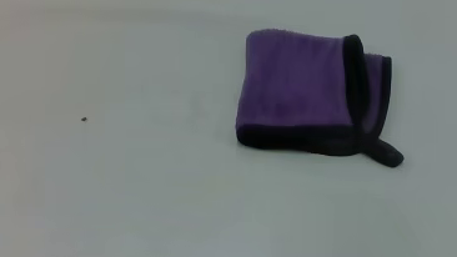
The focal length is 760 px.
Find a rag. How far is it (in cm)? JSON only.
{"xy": [310, 94], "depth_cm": 59.4}
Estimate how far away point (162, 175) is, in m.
0.567
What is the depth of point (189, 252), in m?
0.531
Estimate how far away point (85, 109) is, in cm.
59.9
